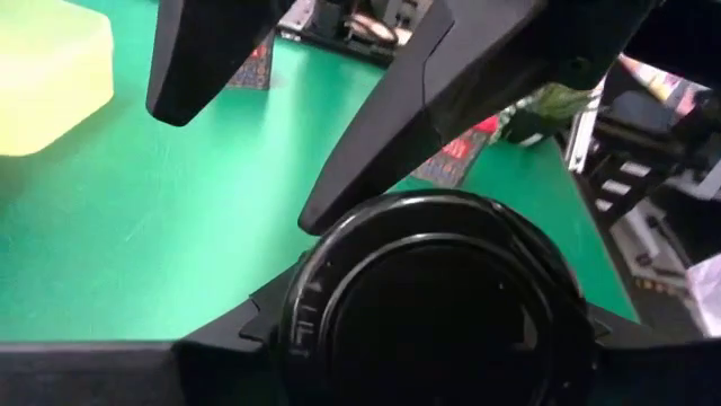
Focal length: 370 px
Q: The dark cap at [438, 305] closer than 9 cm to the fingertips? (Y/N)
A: Y.
